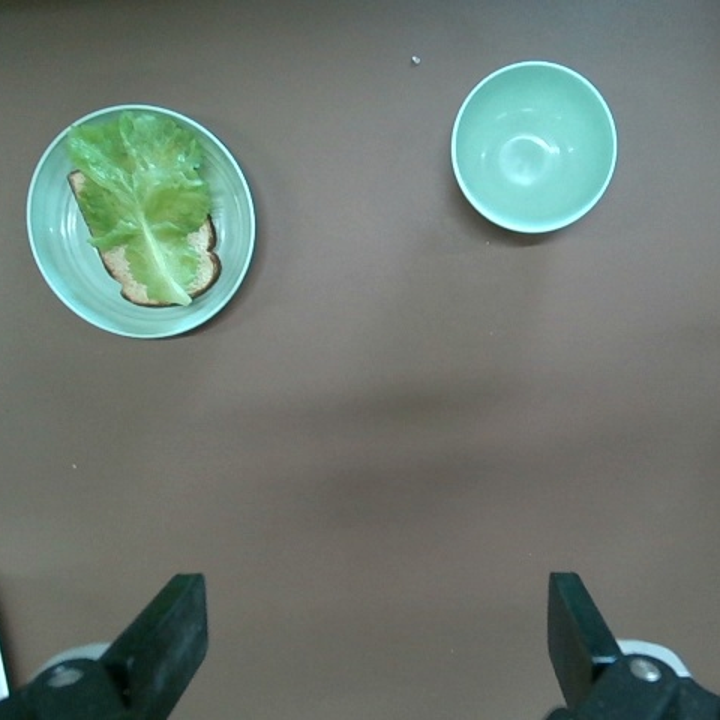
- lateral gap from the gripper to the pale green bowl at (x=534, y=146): 113 millimetres right.
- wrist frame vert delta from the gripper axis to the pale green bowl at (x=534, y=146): 222 millimetres up.
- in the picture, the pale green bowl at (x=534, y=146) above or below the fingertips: Above.
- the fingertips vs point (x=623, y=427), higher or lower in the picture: Lower.
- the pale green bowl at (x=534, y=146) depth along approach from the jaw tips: 358 millimetres.
